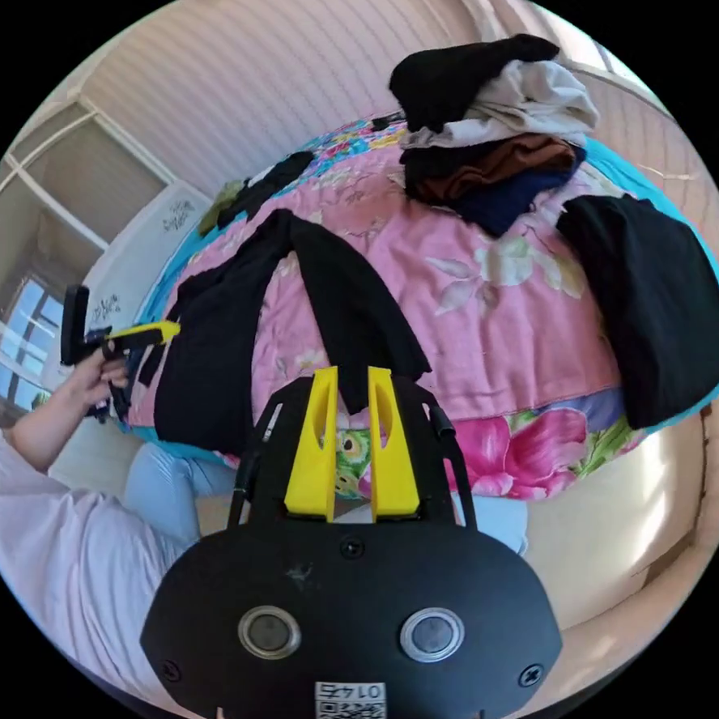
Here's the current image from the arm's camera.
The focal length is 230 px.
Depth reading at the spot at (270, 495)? 0.06 meters.
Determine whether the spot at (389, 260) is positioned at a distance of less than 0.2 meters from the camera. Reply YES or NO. NO.
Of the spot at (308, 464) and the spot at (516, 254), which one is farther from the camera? The spot at (516, 254).
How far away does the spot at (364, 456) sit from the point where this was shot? 0.25 meters.
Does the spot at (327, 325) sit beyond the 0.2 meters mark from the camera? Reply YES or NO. YES.
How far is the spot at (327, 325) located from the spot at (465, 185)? 0.31 meters.
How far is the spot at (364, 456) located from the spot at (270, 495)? 0.21 meters.
